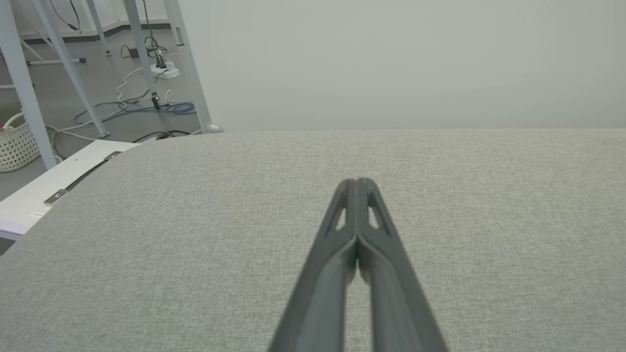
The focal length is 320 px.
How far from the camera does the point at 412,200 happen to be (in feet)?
1.00

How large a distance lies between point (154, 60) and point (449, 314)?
2.21m

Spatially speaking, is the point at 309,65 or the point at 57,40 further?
the point at 57,40

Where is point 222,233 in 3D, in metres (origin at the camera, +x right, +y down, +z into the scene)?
(-0.083, 0.052, 0.300)

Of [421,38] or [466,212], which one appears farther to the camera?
[421,38]

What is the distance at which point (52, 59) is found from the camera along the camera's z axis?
2.17 metres

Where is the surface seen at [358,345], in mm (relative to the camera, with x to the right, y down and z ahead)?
(30, 111, 206)

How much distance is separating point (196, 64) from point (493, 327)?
0.68 m

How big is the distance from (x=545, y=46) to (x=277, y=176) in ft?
1.87

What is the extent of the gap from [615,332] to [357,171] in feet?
0.83

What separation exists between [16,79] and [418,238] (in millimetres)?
1106

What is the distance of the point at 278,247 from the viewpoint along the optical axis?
0.912ft

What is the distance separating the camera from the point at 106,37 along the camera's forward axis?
8.534ft

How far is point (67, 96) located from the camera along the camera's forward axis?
169.4cm

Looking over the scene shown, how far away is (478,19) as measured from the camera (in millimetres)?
539

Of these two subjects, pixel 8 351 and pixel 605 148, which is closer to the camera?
pixel 8 351

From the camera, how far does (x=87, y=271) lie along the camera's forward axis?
0.28 metres

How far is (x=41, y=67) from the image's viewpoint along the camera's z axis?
218.4 centimetres

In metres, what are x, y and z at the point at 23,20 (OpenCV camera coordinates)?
(-2.137, -1.148, 2.386)

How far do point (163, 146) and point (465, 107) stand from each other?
1.884 feet

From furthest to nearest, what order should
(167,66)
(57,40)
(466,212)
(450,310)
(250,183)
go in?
(167,66), (57,40), (250,183), (466,212), (450,310)

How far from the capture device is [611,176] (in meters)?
0.31

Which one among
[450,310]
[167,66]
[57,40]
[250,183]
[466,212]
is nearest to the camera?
[450,310]
